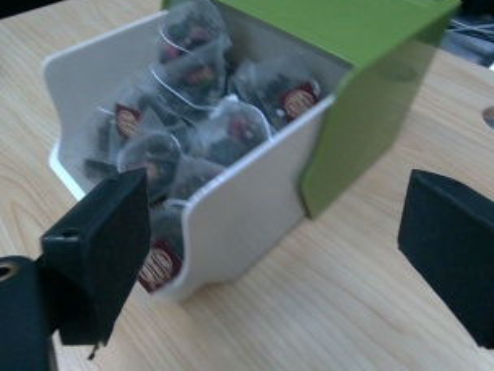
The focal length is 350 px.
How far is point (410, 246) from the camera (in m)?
0.094
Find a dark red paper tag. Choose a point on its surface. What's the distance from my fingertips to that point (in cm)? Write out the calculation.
Where the fingertips would meet: at (267, 196), depth: about 11.2 cm
Dark red paper tag: at (163, 266), depth: about 16.1 cm
Ahead = object depth - fingertip depth = 16.1 - 11.2 = 4.9 cm
Right of the fingertips: about -4.4 cm
Down from the fingertips: about 3.5 cm
Total distance = sqrt(ahead^2 + right^2 + down^2) = sqrt(4.9^2 + (-4.4)^2 + 3.5^2) = 7.5 cm
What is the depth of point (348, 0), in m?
0.227
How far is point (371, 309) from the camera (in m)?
0.219
